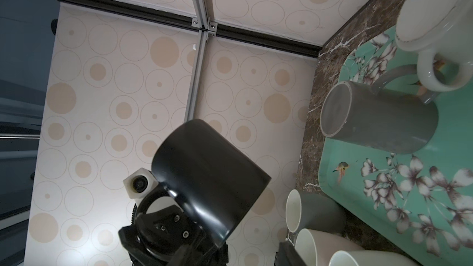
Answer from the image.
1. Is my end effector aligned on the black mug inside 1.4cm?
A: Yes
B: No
B: No
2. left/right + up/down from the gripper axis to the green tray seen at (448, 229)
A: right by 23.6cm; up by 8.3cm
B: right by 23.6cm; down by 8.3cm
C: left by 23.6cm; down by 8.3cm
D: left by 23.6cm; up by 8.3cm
B: right by 23.6cm; down by 8.3cm
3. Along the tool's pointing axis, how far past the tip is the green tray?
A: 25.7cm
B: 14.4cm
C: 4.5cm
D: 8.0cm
D: 8.0cm
